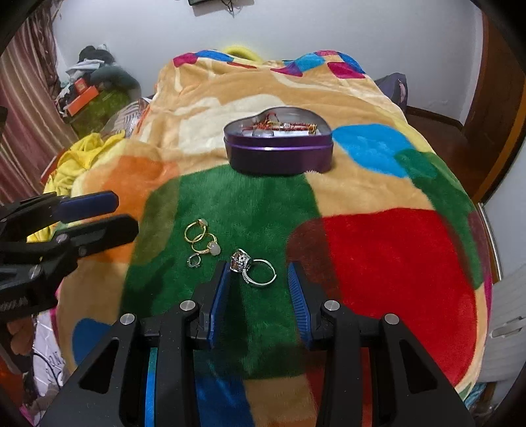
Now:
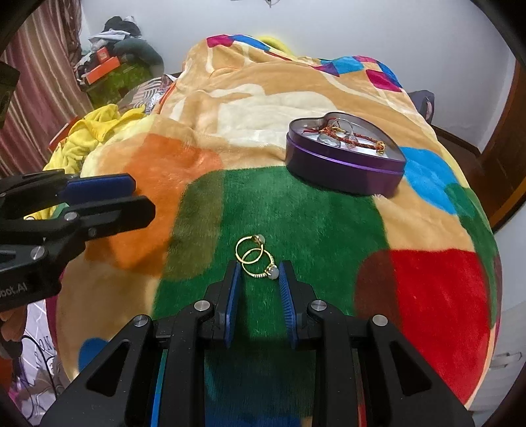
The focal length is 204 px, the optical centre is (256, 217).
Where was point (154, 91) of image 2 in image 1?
[133, 115]
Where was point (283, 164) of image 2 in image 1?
[227, 162]
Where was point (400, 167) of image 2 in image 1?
[327, 141]
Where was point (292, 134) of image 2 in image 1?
[226, 135]
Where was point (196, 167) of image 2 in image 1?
[160, 178]
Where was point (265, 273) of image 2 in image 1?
[208, 249]
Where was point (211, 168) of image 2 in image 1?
[170, 176]
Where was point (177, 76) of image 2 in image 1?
[151, 98]
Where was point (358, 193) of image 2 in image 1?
[291, 173]
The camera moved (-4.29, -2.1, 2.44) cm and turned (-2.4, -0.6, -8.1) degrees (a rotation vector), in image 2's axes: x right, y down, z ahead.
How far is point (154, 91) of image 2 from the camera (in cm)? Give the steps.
Match in image 1: (133, 115)
Lens distortion: too large to triangulate
Depth by eye ≈ 80.6 cm
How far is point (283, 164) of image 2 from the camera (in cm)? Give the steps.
Match in image 1: (227, 162)
Lens distortion: small
Without the rotation = (227, 162) rotated by (2.4, 0.6, 8.1) degrees = (238, 149)
Disparity in x = 238 - 283 = -45 px
Pixels from centre = 238 - 256 = -18 px
Depth = (focal length · move right - pixels from centre · move ahead) / disparity = (204 · (-4.29) - (-18) · 2.44) / (-45) = (-875.16 - (-43.92)) / (-45) = -831.24 / (-45) = 18.5 cm
